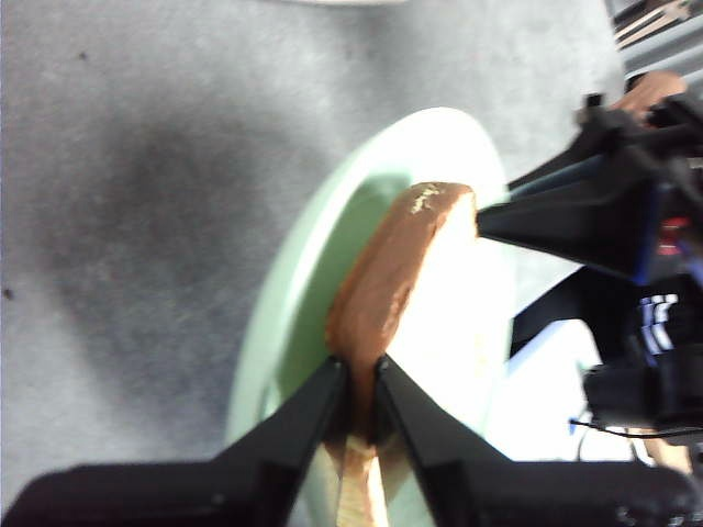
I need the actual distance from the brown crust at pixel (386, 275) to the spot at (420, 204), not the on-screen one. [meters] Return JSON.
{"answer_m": 0.033}
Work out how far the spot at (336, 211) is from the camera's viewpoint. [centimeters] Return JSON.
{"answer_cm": 15.3}
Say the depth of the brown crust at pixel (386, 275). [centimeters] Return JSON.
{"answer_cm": 12.8}
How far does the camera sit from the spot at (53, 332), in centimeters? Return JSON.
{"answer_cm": 22.2}
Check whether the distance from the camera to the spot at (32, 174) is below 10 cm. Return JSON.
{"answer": false}
